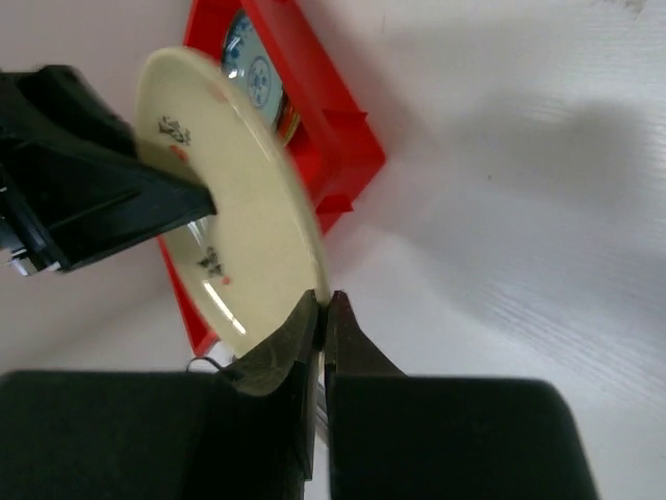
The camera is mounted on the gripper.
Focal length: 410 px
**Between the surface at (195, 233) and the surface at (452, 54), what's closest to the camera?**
The surface at (195, 233).

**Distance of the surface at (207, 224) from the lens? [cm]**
21.5 cm.

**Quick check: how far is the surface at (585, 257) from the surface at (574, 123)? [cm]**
7.8 cm.

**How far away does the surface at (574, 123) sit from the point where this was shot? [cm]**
23.3 cm.

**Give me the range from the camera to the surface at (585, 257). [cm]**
23.8 cm.

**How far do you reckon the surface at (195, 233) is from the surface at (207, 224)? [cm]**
1.7 cm.

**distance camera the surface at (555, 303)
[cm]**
25.5 cm.

